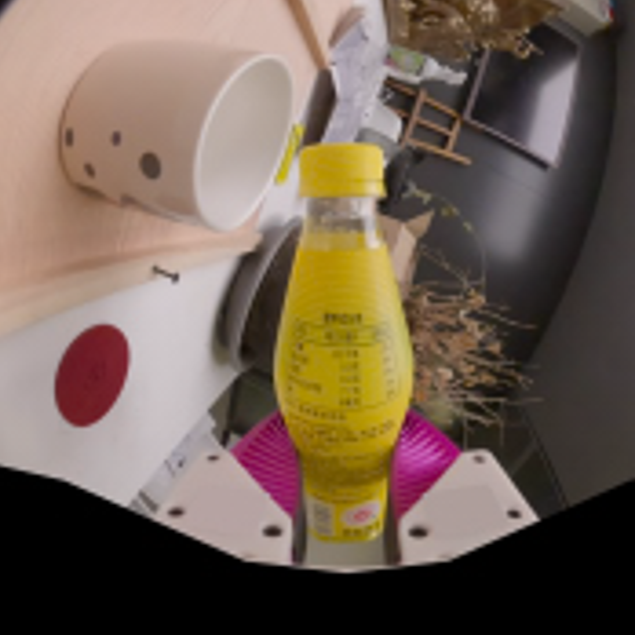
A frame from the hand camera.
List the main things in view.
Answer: Bottle, cup, gripper, dried plants, wooden surface, red circle
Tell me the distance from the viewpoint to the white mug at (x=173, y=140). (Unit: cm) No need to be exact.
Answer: 8 cm
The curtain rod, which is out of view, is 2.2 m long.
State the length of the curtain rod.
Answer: 2.2 m
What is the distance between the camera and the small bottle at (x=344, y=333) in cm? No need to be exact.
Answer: 10 cm
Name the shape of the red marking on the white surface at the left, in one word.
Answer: Circle
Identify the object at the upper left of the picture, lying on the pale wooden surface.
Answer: It is a white cup with dark marks on it.
